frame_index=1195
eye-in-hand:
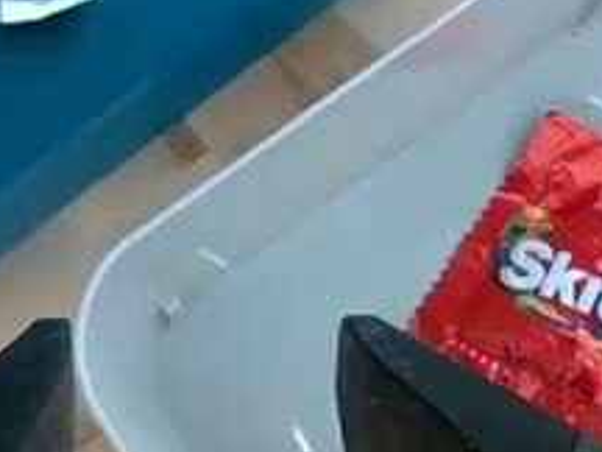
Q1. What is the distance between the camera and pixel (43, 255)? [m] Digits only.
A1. 0.244

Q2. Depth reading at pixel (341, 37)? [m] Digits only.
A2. 0.266

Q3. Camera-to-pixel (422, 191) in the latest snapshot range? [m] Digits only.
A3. 0.255

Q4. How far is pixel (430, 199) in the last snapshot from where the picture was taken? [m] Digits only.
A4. 0.255

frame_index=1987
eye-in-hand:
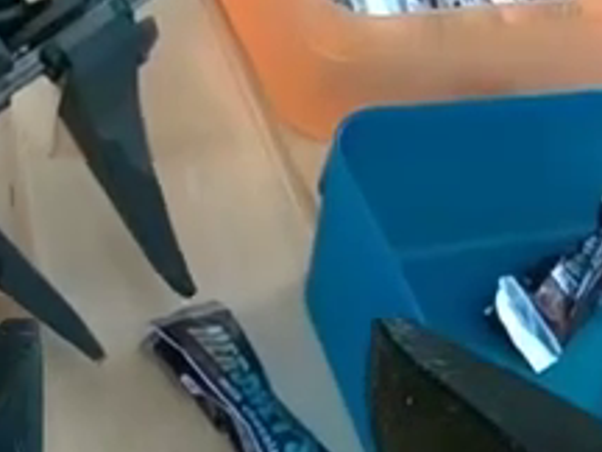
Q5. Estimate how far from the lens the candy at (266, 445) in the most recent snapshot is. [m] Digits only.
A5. 0.248

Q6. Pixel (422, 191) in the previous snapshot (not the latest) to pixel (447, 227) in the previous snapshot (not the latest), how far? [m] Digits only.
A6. 0.012

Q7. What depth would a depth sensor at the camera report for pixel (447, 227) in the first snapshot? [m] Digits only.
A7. 0.254

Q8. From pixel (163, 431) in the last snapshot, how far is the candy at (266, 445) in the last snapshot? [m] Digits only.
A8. 0.035

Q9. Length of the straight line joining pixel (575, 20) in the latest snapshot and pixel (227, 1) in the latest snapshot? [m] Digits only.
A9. 0.137

